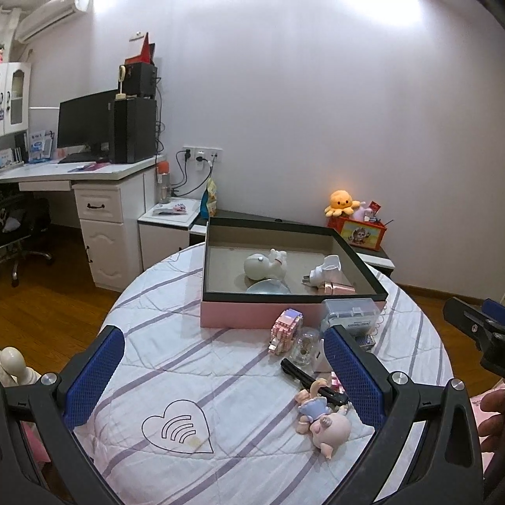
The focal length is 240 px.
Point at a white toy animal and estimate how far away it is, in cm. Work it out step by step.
Location: (259, 267)
Endpoints: (243, 265), (286, 264)
Span in pixels = √((286 - 243)² + (265 - 264)²) = 43 px
Physical span ≈ 6.9 cm
Distance from the camera = focal length × physical span / span in pixels = 240 × 6.9 / 43 = 38.5 cm
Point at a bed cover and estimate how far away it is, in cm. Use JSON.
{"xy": [193, 419], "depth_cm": 19.6}
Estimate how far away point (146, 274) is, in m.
0.397
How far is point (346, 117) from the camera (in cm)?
110.2
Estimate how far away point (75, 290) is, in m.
1.329
